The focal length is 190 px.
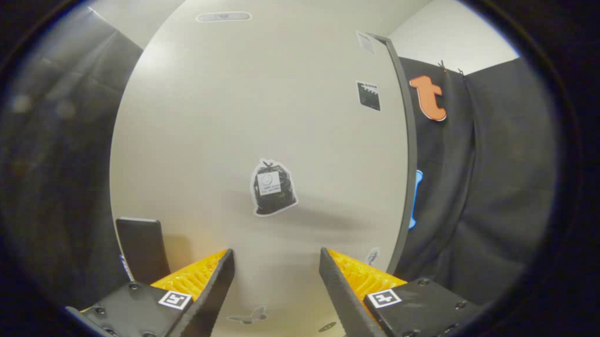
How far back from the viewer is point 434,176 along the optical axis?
2.369ft

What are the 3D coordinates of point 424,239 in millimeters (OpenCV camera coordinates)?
(624, 385, 736)

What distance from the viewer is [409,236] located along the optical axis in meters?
0.743

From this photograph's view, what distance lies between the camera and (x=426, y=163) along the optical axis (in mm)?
725

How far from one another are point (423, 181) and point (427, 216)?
196 millimetres

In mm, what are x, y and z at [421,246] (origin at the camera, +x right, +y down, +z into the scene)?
(619, 430, 739)

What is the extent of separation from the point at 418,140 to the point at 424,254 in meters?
0.657

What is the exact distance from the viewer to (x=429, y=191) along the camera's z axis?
727mm

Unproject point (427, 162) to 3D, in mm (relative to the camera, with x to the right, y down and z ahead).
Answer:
(578, -39, 724)

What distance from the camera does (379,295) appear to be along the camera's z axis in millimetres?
65

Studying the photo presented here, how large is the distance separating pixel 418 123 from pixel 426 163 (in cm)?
20.4

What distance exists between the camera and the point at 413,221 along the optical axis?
29.10 inches

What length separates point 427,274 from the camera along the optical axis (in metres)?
0.742

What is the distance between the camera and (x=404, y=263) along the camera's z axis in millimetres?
753

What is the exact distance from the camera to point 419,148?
0.726 meters
